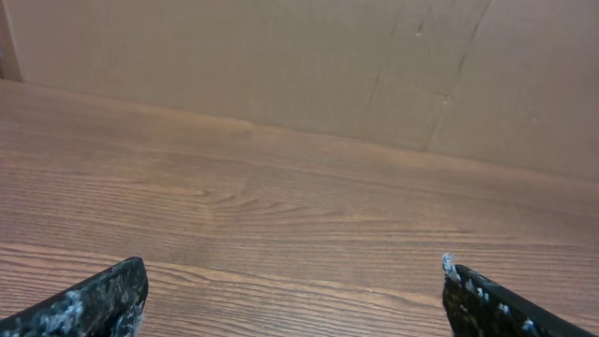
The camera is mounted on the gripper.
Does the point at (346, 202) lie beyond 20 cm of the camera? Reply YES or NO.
YES.
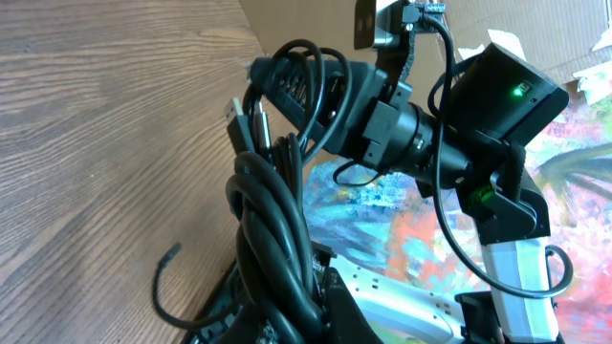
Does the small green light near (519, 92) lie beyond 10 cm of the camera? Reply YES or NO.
YES.
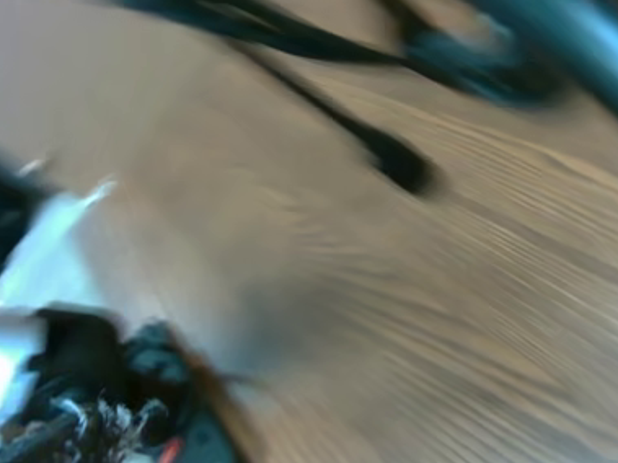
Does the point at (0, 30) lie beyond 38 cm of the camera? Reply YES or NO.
YES.
